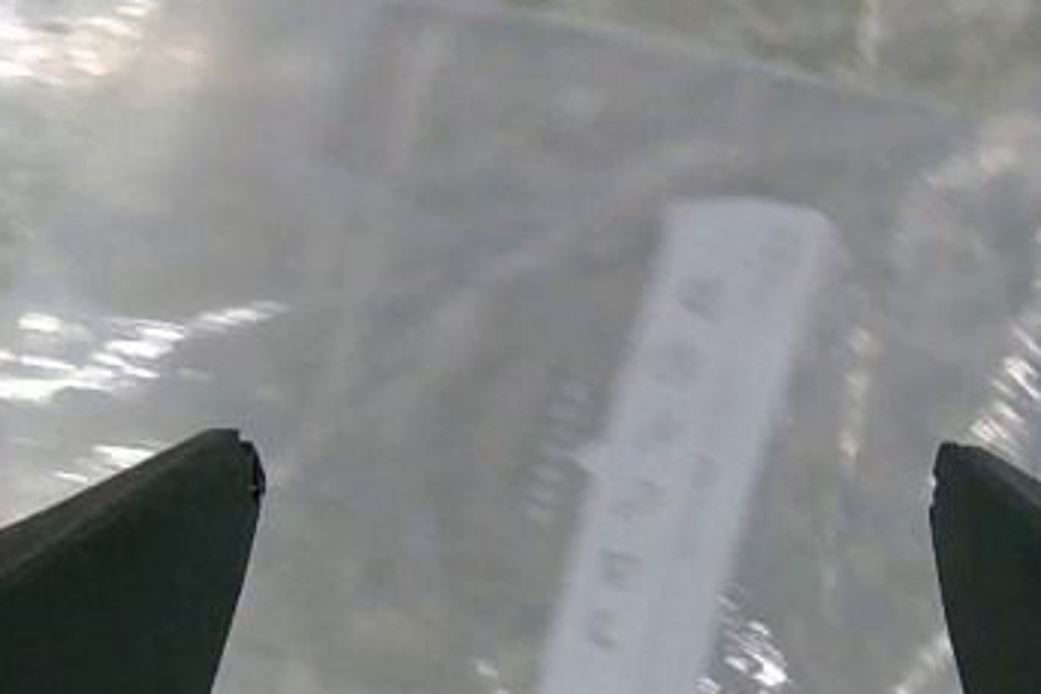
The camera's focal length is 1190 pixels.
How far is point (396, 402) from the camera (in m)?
0.316
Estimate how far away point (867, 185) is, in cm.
34.2
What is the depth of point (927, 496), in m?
0.361
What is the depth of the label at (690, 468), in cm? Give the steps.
Real size ≈ 4.3 cm
Opposite edges: (597, 440), (753, 488)
Size in pixels = √((753 − 597)² + (488 − 440)²) = 163 px
Depth = focal length × real size ÷ size in pixels = 1190 × 4.3 ÷ 163 = 31.4 cm
